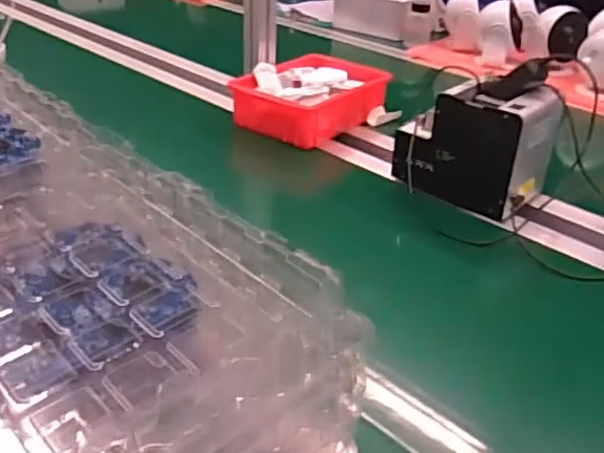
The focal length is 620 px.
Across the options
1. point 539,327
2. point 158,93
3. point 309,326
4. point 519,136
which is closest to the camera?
point 309,326

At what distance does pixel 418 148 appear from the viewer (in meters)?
0.838

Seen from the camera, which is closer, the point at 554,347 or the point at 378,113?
the point at 554,347

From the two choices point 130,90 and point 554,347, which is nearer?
point 554,347

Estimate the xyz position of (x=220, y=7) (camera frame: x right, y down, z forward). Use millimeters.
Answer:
(-274, -736, 2091)

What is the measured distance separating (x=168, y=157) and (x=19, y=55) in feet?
1.265

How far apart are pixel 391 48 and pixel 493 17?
263 millimetres

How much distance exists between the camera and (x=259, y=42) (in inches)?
42.07

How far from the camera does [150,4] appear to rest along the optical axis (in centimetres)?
242.4

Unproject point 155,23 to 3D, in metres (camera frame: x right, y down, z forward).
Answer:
(-0.555, -0.770, 2.357)

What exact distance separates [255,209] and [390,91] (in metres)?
0.545

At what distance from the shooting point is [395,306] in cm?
104.3

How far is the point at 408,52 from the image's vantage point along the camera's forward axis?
150.6cm

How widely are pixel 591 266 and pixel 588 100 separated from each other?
2.018 feet

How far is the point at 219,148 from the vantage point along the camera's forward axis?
121.9cm

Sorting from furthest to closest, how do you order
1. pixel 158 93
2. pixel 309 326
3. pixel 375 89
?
1. pixel 158 93
2. pixel 375 89
3. pixel 309 326

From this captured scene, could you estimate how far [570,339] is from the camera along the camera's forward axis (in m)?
0.886

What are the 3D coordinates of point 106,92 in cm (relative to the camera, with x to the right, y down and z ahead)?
(-40.2, -27.5, 127.5)

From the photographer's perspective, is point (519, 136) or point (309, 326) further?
point (519, 136)

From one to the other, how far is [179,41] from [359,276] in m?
1.524

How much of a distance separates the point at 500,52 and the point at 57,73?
37.10 inches

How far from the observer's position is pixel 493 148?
764 mm

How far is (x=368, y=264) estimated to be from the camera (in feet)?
3.464
